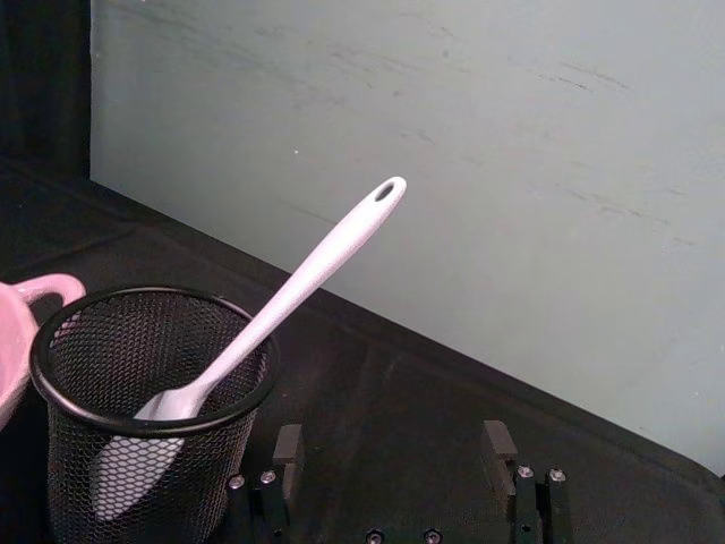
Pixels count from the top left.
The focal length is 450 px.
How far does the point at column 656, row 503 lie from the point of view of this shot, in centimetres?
The depth is 34.4 centimetres.
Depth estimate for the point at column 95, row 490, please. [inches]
Estimated at 6.4 inches.
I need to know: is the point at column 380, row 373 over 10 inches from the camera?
yes
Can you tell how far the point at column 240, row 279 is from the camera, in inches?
Looks like 16.6 inches.
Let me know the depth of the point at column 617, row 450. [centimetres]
About 38.1 centimetres.
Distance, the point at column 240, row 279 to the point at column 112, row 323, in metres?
They're about 0.224 metres apart.
